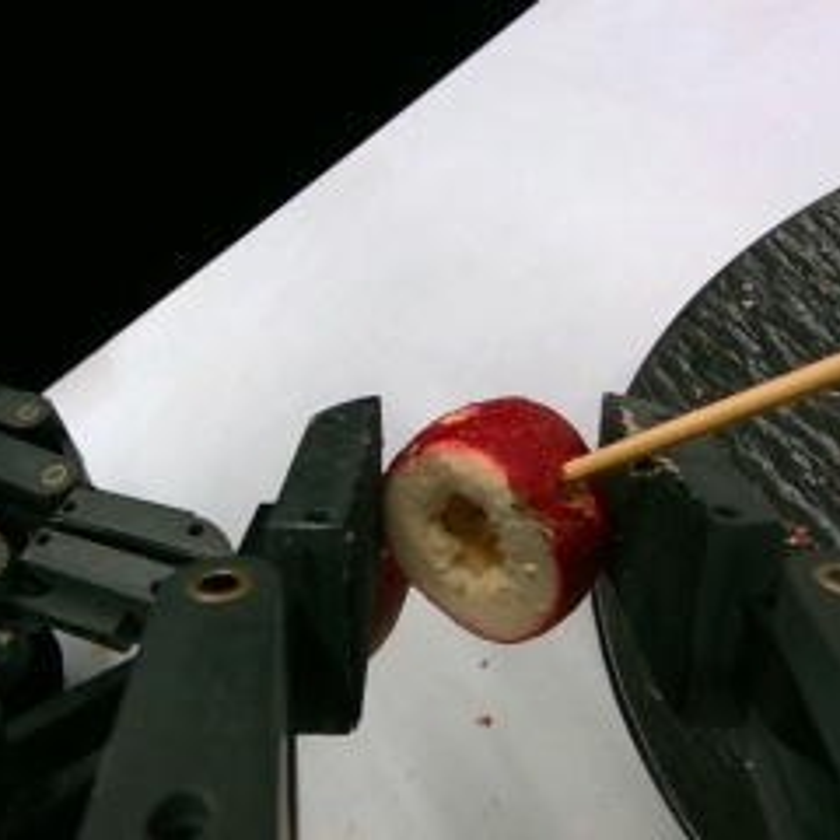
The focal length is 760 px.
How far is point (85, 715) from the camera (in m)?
0.063
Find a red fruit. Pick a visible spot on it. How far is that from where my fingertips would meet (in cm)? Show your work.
Where the fingertips would meet: at (500, 463), depth ≈ 11.2 cm
Red fruit: at (495, 533), depth ≈ 9.3 cm
Ahead = object depth − fingertip depth = 9.3 − 11.2 = -1.9 cm
Right of the fingertips ≈ -0.2 cm
Down from the fingertips ≈ 0.7 cm
Total distance = √(ahead² + right² + down²) = √((-1.9)² + (-0.2)² + 0.7²) = 2.0 cm
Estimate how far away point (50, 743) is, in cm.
6.1
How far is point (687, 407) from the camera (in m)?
0.187
